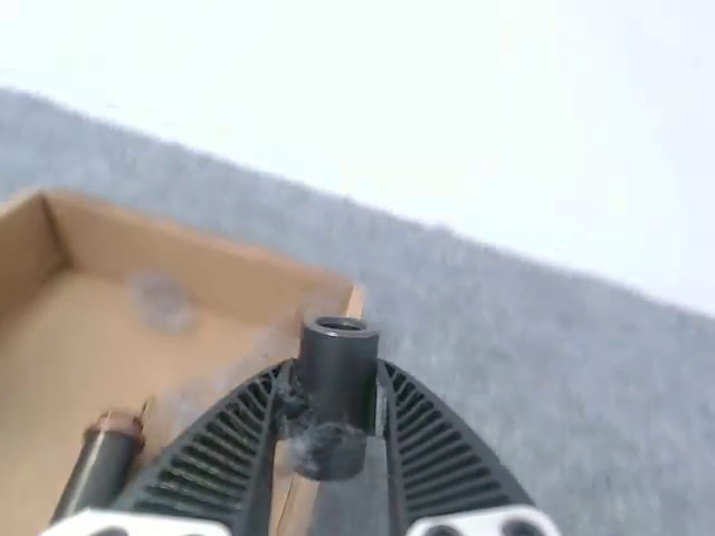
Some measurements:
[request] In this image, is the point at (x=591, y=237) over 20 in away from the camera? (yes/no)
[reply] No.
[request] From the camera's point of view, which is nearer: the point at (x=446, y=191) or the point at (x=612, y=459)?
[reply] The point at (x=612, y=459).
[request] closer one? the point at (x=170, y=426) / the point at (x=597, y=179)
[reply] The point at (x=170, y=426).
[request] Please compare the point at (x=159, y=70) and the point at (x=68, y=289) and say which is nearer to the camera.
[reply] The point at (x=68, y=289).
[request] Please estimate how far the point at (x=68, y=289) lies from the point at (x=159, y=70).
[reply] 6.3 in.
